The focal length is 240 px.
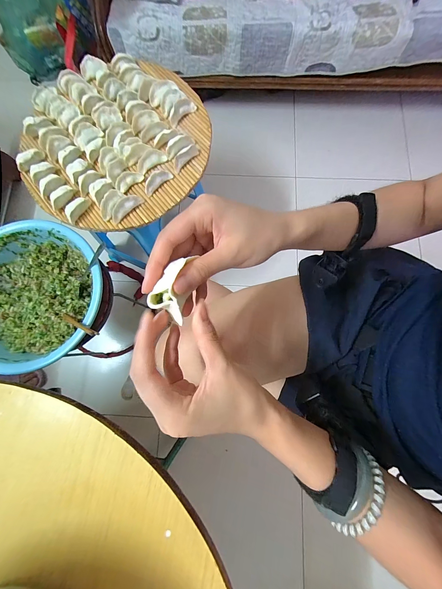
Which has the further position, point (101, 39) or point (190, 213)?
point (101, 39)

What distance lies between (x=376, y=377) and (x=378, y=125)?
1.207 meters

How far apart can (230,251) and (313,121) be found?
1.180 meters

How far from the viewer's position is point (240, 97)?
3.213 feet

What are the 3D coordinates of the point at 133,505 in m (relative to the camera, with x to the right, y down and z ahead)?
(-0.119, 0.286, 0.325)

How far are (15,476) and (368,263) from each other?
58.7 centimetres

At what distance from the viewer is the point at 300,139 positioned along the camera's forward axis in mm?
1131

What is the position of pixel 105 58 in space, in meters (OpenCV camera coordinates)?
(-0.432, -0.882, 0.892)

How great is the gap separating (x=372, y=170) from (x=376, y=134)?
0.182 m

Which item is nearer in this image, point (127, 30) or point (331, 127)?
point (127, 30)

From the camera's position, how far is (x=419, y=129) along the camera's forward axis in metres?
1.046

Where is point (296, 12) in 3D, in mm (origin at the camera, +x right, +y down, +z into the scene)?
(243, -908, 771)

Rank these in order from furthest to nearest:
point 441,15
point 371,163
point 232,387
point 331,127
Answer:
point 371,163 > point 331,127 > point 441,15 > point 232,387

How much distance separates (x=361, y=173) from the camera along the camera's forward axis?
1.242m

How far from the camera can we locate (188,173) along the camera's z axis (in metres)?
0.538

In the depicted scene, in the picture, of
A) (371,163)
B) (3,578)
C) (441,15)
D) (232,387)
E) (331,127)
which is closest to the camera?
(232,387)

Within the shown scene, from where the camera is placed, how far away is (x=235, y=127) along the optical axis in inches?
42.60

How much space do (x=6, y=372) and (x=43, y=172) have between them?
16.76 inches

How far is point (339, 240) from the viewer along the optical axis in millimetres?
276

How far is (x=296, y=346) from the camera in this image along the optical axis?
1.082ft

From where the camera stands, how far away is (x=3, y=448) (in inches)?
13.58

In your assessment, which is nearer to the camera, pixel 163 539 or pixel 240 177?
pixel 163 539

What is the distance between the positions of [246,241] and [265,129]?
3.770 ft
